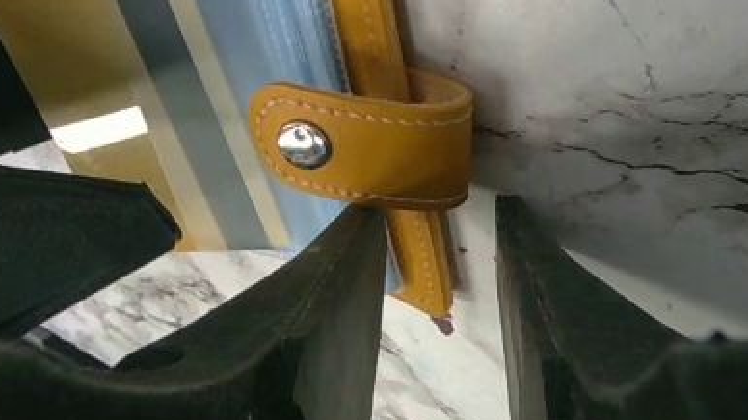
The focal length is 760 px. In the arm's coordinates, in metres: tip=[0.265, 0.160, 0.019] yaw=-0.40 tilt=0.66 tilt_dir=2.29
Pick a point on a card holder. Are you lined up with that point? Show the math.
Card holder: at (398, 135)
Going straight down, the gripper lands at: (467, 187)
Gap right in the image ≈ 0.002 m
Gap up in the image ≈ 0.026 m
Image right, in the arm's axes = (cos(yaw), sin(yaw)) = (cos(-0.40), sin(-0.40)) = (0.921, -0.389)
Image up, in the arm's axes = (-sin(yaw), cos(yaw)) = (0.389, 0.921)
Move = gap right * image right + gap up * image up = 0.002 * (0.921, -0.389) + 0.026 * (0.389, 0.921) = (0.012, 0.023) m
New position = tip + move = (0.265, 0.160) + (0.012, 0.023) = (0.277, 0.183) m
Length of the move = sqrt(0.012^2 + 0.023^2) = 0.026 m
Lined up (within 0.02 m)? 0.026 >= 0.02, so no
